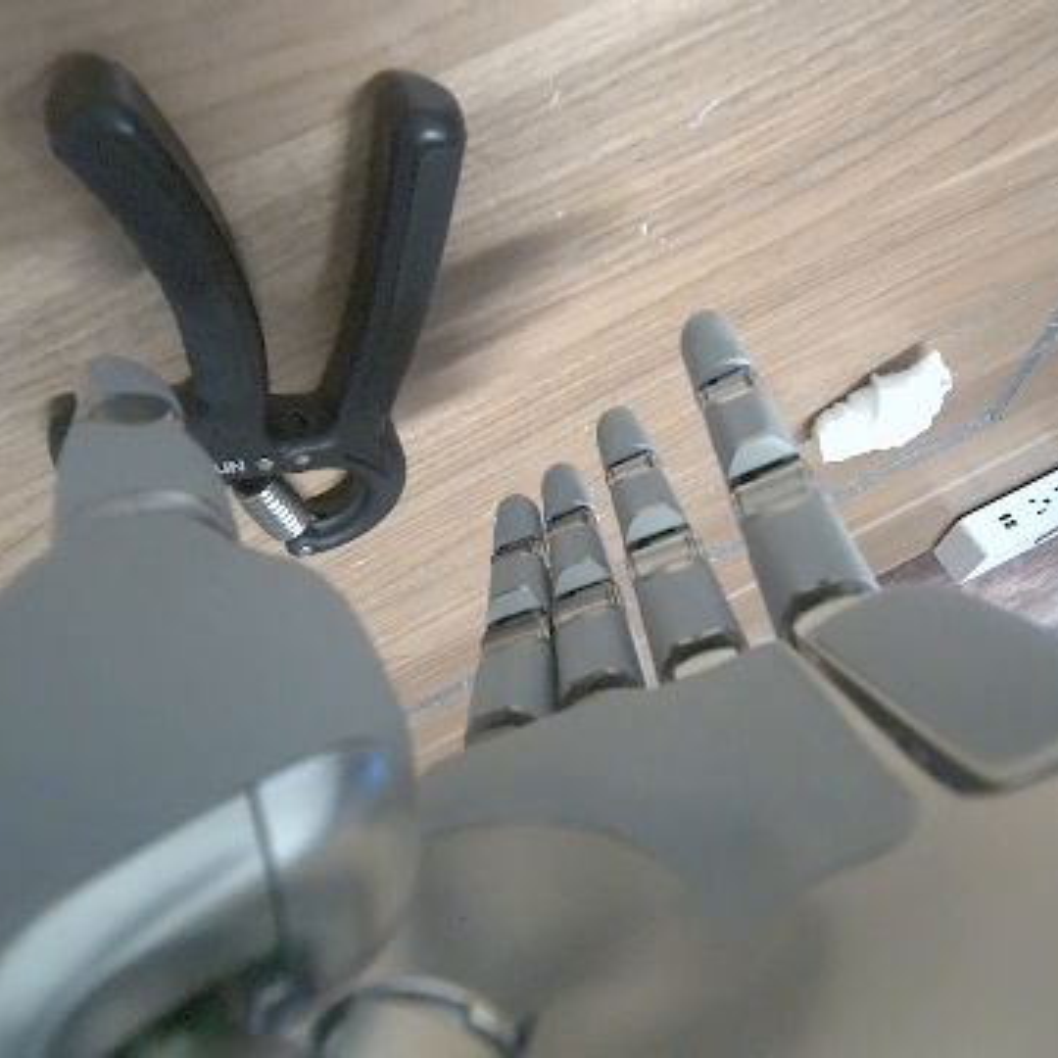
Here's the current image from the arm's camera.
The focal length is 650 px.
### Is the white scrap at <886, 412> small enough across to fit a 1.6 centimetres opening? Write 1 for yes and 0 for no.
0

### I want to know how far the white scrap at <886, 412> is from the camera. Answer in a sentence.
It's roughly 34.9 centimetres from the lens.

